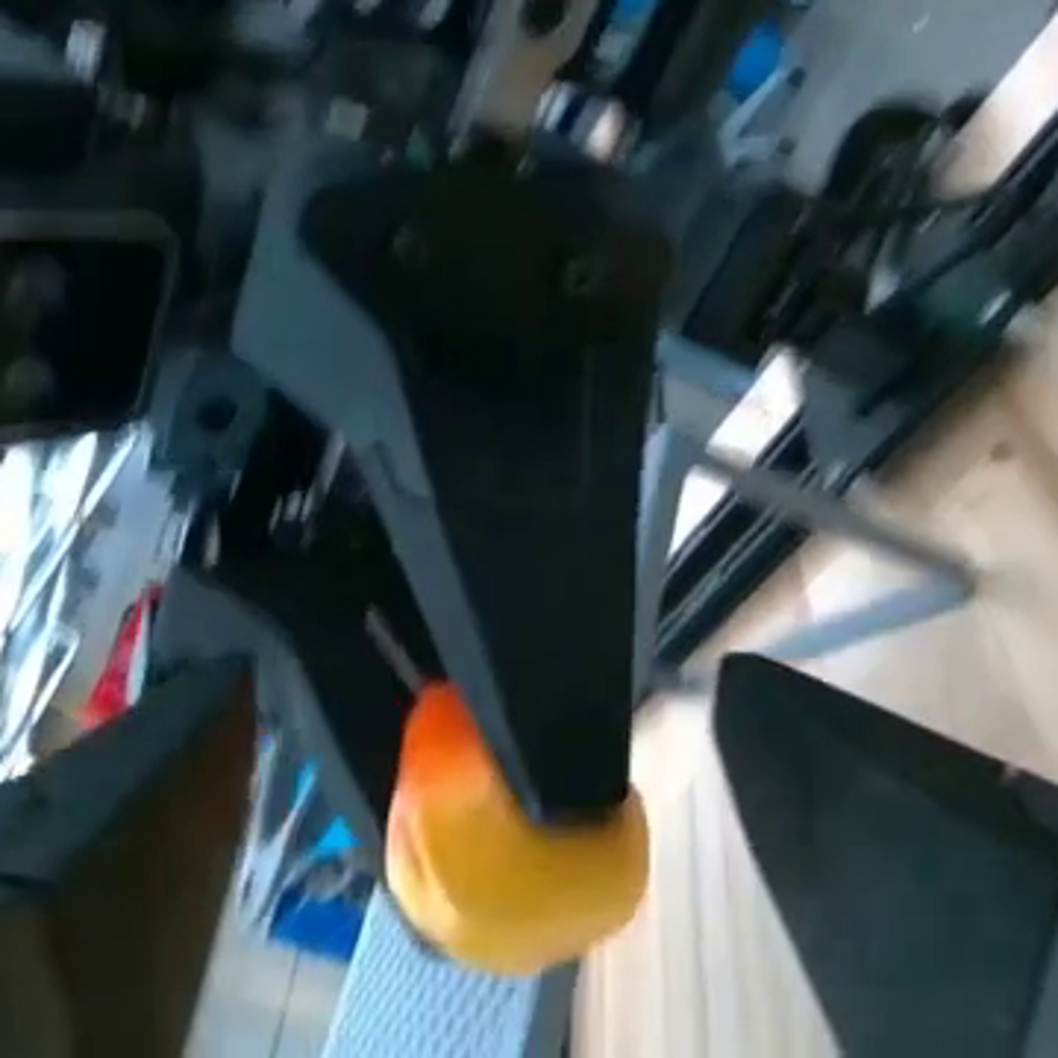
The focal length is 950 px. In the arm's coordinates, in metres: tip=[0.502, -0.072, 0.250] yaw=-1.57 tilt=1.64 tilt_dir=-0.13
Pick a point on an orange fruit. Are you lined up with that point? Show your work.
Orange fruit: at (506, 839)
Where the gripper would land, going straight down: (495, 703)
Error right in the image ≈ -0.012 m
Error up in the image ≈ -0.006 m
Image right, in the arm's axes = (cos(yaw), sin(yaw)) = (cos(-1.57), sin(-1.57)) = (0.001, -1.000)
Image up, in the arm's axes = (-sin(yaw), cos(yaw)) = (1.000, 0.001)
Move = error right × image right + error up × image up = -0.012 × (0.001, -1.000) + (-0.006) × (1.000, 0.001) = (-0.006, 0.012) m
Target = tip + move = (0.502, -0.072) + (-0.006, 0.012) = (0.496, -0.060) m
Distance to move = √((-0.006)² + 0.012²) = 0.013 m
Lined up (within 0.02 m)? 0.013 < 0.02, so yes
